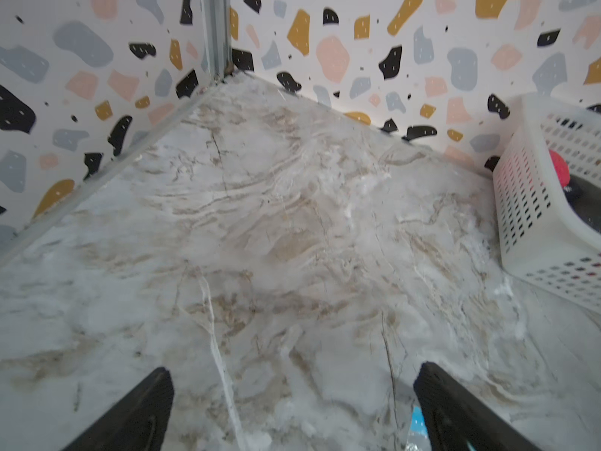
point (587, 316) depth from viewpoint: 30.0 cm.
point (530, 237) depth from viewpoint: 26.8 cm.
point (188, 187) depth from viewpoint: 29.4 cm.
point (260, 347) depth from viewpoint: 21.3 cm.
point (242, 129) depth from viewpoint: 37.2 cm.
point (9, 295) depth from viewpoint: 19.8 cm.
